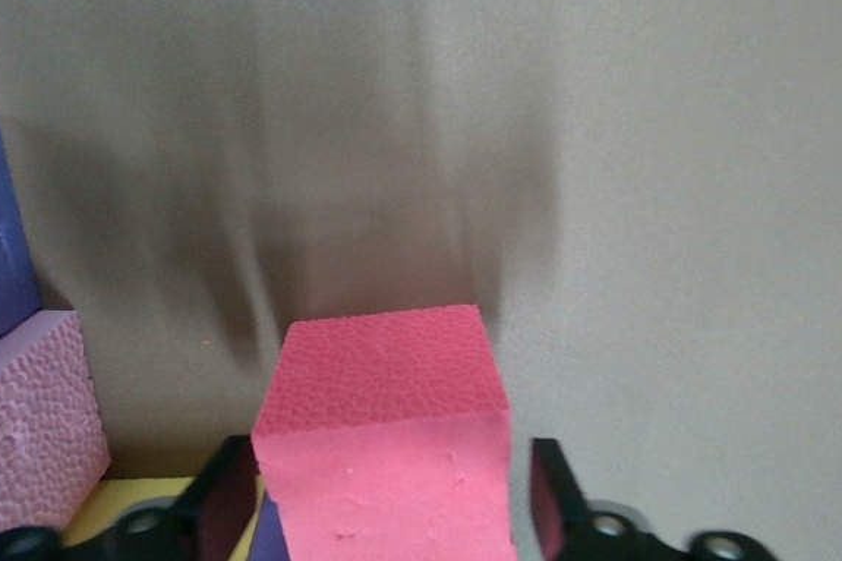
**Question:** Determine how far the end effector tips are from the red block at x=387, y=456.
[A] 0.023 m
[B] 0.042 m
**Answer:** [B]

